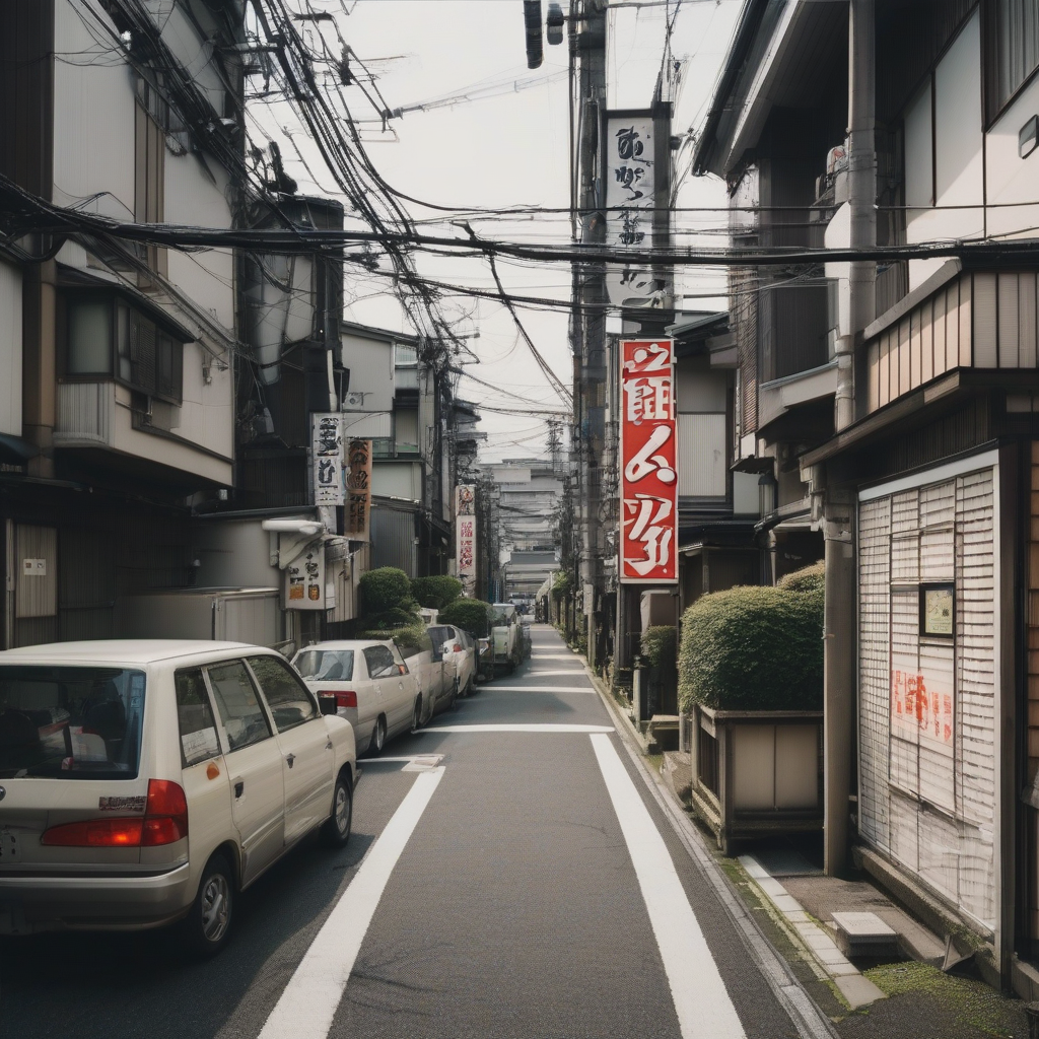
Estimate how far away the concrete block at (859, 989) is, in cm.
525.4
